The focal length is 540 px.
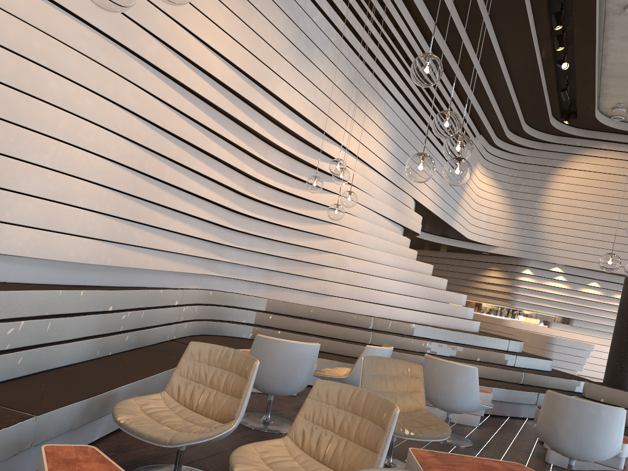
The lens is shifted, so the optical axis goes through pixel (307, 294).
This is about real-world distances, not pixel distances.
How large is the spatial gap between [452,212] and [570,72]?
340cm

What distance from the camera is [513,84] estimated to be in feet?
35.4

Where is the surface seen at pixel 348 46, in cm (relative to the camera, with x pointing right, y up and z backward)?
(46, 280, -611)

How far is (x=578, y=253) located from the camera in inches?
520

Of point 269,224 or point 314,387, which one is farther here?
point 269,224

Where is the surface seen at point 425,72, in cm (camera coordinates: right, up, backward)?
(61, 114, -278)

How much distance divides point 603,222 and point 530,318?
3072 millimetres

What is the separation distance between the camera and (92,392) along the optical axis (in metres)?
3.20

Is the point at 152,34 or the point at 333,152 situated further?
the point at 333,152

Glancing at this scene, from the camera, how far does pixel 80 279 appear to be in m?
3.87

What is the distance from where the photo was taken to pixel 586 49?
364 inches

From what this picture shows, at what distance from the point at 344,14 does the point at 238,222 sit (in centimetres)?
256

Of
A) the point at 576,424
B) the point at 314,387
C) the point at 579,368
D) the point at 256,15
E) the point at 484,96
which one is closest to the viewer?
the point at 314,387

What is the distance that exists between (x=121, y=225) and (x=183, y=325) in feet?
6.35

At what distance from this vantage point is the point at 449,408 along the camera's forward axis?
4960 millimetres

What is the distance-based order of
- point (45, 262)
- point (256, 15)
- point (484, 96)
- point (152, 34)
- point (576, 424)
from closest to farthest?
1. point (45, 262)
2. point (152, 34)
3. point (576, 424)
4. point (256, 15)
5. point (484, 96)

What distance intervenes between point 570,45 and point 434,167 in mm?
8360

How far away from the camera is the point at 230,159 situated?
197 inches

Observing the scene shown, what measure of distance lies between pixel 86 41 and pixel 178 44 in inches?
31.8

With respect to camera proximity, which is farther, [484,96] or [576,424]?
[484,96]

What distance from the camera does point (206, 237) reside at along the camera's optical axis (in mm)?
5385

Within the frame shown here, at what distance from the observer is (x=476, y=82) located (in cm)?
1012

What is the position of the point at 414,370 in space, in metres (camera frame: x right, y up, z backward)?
(0.85, -0.60, -4.27)
